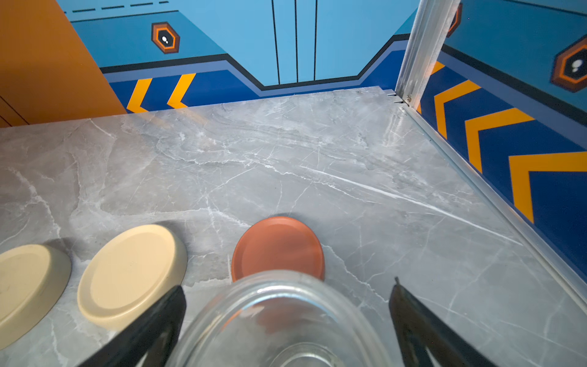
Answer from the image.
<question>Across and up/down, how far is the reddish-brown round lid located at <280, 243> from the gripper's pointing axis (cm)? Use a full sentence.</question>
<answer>The sideways and vertical offset from the gripper's axis to the reddish-brown round lid located at <280, 243> is 0.8 cm left and 4.9 cm down.</answer>
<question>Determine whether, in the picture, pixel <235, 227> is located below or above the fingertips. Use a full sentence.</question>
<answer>In the picture, pixel <235, 227> is above the fingertips.</answer>
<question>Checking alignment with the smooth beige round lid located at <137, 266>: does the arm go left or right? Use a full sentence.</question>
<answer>The side of the gripper that the smooth beige round lid located at <137, 266> is on is the left.</answer>
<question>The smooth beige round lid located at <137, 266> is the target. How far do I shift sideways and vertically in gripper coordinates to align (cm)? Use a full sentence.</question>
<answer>The sideways and vertical offset from the gripper's axis to the smooth beige round lid located at <137, 266> is 13.6 cm left and 6.1 cm down.</answer>
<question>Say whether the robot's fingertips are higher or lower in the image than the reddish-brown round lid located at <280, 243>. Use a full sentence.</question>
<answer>The robot's fingertips are lower in the image.</answer>
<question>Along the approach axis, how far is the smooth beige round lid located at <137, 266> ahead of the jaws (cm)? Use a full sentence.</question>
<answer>In the gripper's forward direction, the gap from the tips to the smooth beige round lid located at <137, 266> measures 6.9 cm.</answer>
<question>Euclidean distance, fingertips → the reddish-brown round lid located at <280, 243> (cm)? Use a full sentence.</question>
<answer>Measured from the fingertips, the reddish-brown round lid located at <280, 243> is 9.9 cm away.</answer>
